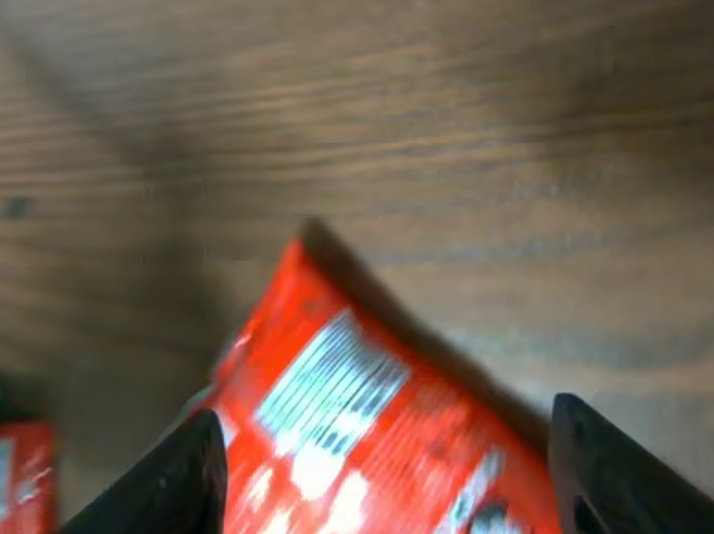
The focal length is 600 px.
(1) How far does the TCP still need to travel forward to reach the level of the red bag located at (384, 478), in centimeters?
Solution: About 5.9 cm.
(2) For a straight-on approach to the red bag located at (384, 478), what lateral and vertical repositioning does the gripper need first, in centimeters?
Solution: Move the gripper 0.3 cm to the right and 6.8 cm down.
